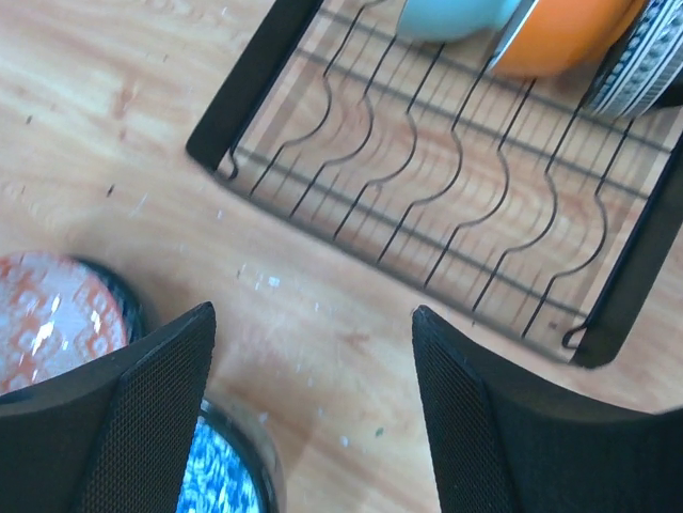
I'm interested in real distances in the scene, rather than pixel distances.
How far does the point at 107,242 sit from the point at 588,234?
1.209 ft

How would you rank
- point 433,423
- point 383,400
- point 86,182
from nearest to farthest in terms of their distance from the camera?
point 433,423
point 383,400
point 86,182

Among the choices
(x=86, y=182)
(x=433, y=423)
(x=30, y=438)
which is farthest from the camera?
(x=86, y=182)

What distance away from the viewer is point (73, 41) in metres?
0.408

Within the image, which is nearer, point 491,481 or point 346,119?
point 491,481

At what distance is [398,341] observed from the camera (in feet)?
1.085

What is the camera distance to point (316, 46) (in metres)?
0.378

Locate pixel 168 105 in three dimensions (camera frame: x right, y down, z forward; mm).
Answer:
(-148, -129, 385)

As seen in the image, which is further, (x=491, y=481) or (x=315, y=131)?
(x=315, y=131)

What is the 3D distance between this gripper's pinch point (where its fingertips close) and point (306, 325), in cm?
19.5

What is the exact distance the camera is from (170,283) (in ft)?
1.174

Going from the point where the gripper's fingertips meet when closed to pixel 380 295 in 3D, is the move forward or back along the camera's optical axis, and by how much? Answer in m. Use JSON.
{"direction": "forward", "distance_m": 0.189}

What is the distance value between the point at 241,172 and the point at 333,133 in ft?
0.262

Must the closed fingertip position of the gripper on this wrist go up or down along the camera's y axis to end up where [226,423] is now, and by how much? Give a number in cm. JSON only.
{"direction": "down", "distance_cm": 6.5}

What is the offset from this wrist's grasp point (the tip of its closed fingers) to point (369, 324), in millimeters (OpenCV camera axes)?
(30, 31, 186)

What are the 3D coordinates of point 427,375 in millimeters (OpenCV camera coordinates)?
(23, 32, 125)

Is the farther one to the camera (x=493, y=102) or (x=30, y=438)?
(x=493, y=102)

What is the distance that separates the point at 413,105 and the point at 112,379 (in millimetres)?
324

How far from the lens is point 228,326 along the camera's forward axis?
347mm

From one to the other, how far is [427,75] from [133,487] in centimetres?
34.2

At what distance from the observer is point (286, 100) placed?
1.223ft

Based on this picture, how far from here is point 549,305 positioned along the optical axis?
322 mm

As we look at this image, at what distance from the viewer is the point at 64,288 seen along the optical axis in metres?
0.273

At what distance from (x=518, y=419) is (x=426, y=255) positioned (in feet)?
0.907

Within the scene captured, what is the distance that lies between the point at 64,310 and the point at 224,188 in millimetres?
147

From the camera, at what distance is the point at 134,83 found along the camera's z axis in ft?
1.288

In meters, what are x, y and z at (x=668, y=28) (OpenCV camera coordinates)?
(0.169, -0.118, 0.238)
